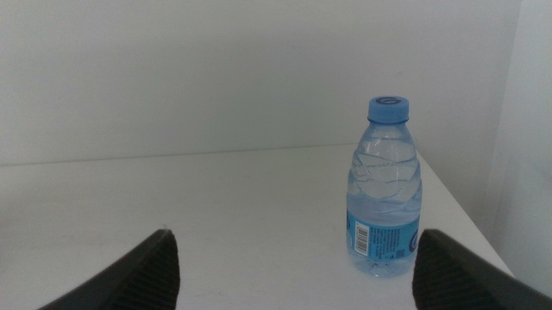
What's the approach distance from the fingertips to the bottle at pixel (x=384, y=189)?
Estimated 0.203 metres.

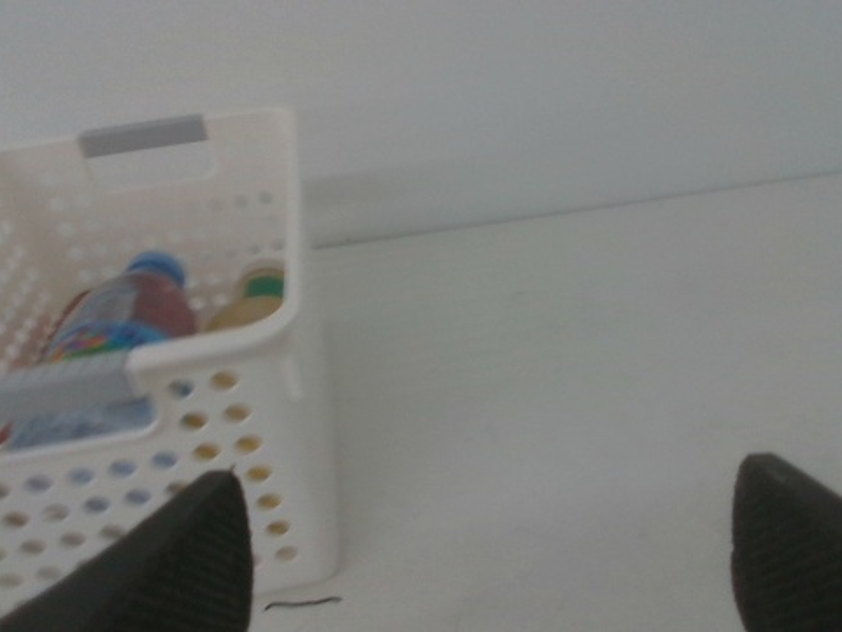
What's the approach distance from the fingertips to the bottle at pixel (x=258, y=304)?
Estimated 0.281 metres.

